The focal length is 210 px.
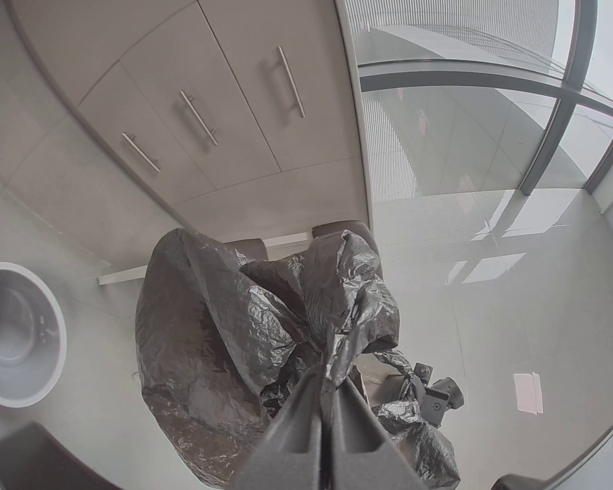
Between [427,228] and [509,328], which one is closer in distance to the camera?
[509,328]

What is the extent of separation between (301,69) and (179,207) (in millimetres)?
605

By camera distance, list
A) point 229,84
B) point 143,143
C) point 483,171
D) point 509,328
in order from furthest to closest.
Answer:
point 483,171, point 509,328, point 143,143, point 229,84

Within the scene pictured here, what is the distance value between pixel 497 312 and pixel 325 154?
1.16 meters

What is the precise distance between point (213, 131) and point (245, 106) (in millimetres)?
108

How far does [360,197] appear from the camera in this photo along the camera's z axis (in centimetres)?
64.6

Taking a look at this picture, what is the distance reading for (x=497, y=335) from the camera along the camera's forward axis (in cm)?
76.9

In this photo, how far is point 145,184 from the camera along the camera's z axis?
698mm

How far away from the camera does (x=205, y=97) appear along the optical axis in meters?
0.40

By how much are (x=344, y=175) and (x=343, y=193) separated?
6.8 cm

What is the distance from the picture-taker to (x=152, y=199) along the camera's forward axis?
73.6cm

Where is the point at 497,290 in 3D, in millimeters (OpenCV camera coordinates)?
(1041, 235, 884)

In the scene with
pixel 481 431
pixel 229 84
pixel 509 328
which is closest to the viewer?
pixel 229 84

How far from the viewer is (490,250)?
101.1cm

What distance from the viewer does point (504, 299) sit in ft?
2.77

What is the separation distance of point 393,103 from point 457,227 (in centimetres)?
85.0

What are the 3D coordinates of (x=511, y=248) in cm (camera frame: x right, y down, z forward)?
(125.2, -0.1, 96.4)

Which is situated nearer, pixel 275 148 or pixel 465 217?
pixel 275 148

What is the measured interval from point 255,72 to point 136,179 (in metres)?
0.62

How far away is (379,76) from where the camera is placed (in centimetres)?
64.9

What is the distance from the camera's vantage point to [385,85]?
2.219 feet

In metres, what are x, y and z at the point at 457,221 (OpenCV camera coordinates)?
(0.965, -0.165, 1.180)

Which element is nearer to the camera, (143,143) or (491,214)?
(143,143)
